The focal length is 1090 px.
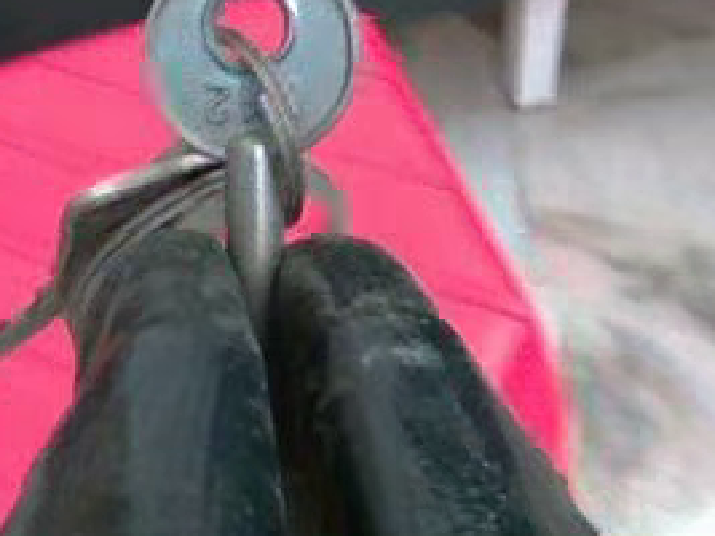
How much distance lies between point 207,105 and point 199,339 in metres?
0.044

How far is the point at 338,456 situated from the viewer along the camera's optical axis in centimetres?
6.4

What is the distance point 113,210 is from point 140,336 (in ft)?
0.141

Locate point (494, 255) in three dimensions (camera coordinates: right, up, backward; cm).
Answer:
(5.0, 0.4, -41.4)

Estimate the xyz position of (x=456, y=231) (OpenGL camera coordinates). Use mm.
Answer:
(36, 14, -422)

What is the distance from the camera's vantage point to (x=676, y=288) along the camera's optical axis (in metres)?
0.959

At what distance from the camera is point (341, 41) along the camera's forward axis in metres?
0.110

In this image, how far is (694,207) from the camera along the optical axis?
1.012 metres

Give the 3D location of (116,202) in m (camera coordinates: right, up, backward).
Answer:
(-0.025, 0.007, -0.107)

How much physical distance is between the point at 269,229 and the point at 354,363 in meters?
0.033

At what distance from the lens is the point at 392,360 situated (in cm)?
6.9

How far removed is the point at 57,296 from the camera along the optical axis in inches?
4.34

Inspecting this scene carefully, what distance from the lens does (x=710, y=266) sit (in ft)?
3.186

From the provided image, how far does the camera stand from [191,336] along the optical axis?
2.66 inches

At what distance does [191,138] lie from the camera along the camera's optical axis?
0.107 metres
